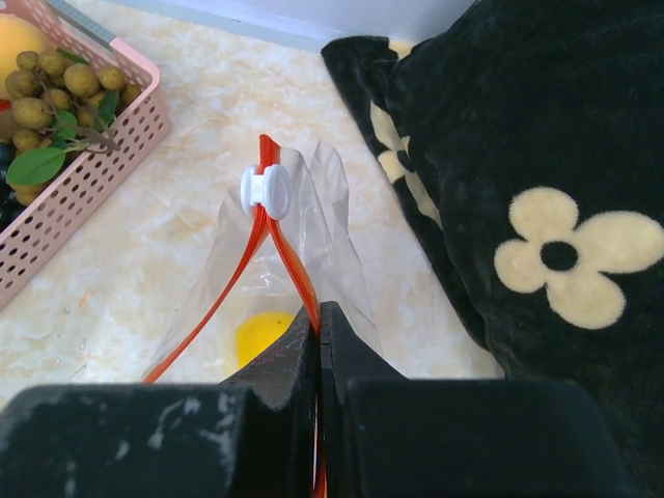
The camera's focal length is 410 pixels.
Comparing how far the surface at column 391, row 65 and the surface at column 232, row 331 are from the camera, the nearer is the surface at column 232, row 331.
In camera coordinates, the surface at column 94, row 282 has a depth of 40.1 centimetres.
The surface at column 439, row 228 appears at a camera distance of 44.0 centimetres.
